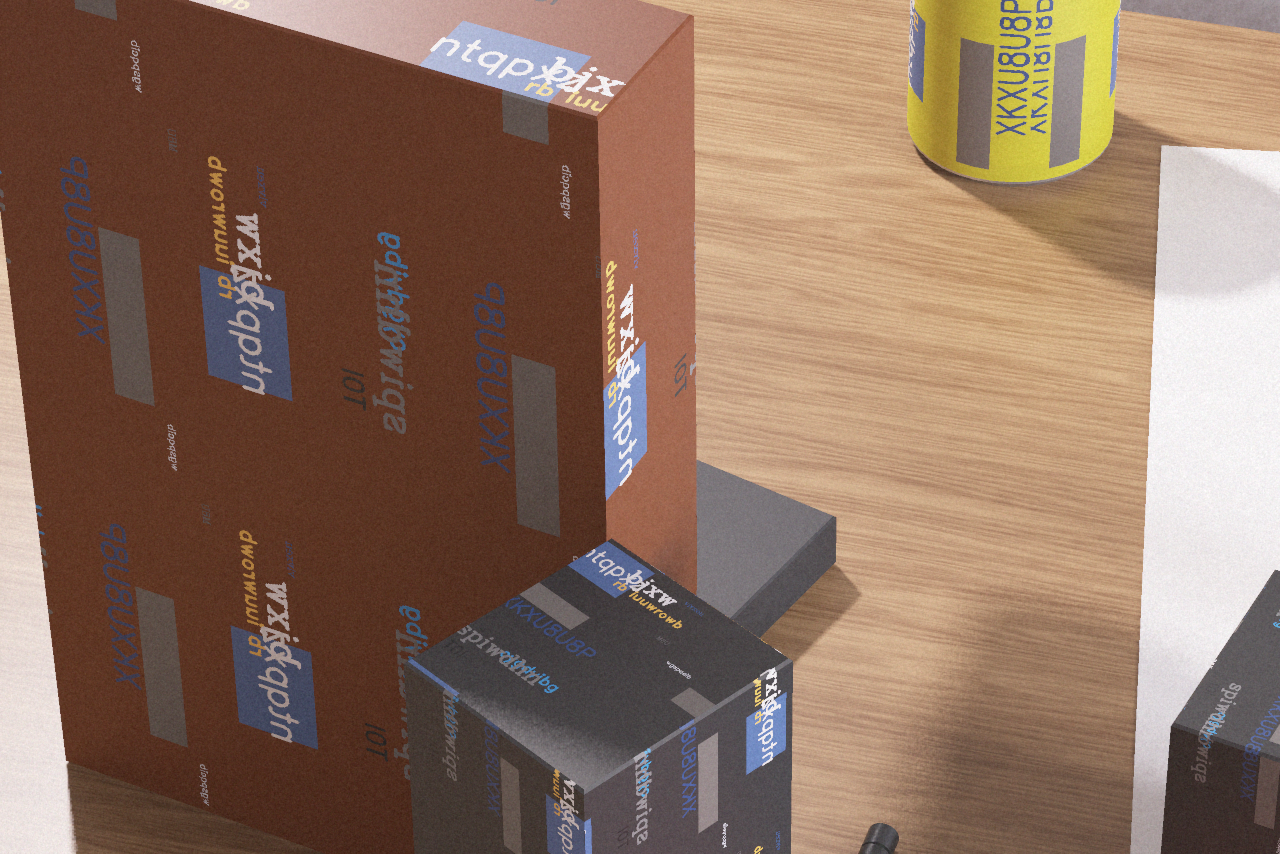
measured depth of the surface at [433, 423] ... 1.26 m
the surface at [288, 211] camera range ... 1.24 m
measured depth of the surface at [64, 438] ... 1.33 m
additional distance the surface at [945, 32] beyond the surface at [212, 41] ... 0.40 m
